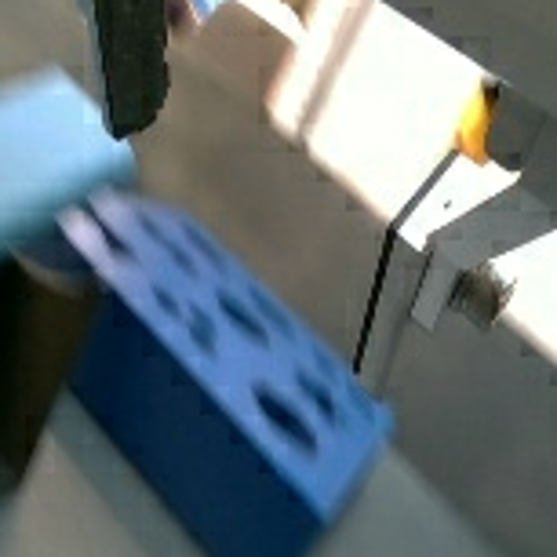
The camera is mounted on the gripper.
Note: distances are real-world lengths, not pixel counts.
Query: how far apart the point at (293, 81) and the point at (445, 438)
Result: 37.8 centimeters
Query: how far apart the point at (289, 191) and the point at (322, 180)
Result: 3.7 centimeters
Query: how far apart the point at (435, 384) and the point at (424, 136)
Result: 23.5 centimeters
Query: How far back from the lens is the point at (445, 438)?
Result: 56.5 centimeters
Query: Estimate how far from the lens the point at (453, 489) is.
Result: 55.6 centimeters
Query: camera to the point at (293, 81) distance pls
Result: 73.7 centimeters
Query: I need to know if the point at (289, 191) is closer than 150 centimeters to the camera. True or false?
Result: True
